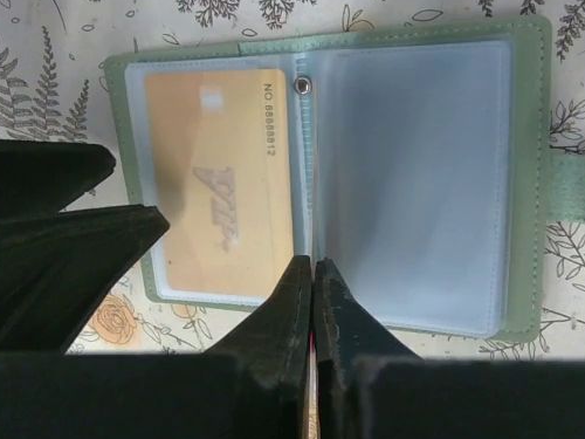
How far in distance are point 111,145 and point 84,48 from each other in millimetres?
40

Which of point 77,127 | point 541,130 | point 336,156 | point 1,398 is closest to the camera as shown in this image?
point 1,398

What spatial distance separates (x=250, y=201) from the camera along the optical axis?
7.67 inches

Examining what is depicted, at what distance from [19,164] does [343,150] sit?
0.11m

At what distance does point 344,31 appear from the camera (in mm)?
167

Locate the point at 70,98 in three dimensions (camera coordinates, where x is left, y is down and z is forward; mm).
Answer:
(93, -51, 215)

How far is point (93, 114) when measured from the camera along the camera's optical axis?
0.21 meters

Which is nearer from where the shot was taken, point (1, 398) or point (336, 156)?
point (1, 398)

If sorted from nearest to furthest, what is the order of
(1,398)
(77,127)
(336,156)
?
(1,398) → (336,156) → (77,127)

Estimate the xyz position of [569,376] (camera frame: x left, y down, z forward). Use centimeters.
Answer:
(-1.8, 1.0, 3.2)

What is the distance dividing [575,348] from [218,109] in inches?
5.98

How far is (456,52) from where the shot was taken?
0.15m

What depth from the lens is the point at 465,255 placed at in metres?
0.17

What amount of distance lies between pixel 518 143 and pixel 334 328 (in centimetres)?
10.0

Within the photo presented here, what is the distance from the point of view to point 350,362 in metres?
0.07

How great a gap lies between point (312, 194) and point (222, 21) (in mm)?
70

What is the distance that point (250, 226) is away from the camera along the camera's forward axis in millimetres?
198

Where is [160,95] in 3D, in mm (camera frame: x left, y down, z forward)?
(51, -48, 196)

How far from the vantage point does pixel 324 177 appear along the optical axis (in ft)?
0.59

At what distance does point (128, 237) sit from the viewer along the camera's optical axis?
0.569 feet

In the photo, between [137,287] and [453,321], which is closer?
[453,321]

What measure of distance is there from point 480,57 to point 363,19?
40 mm

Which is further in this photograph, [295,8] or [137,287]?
[137,287]
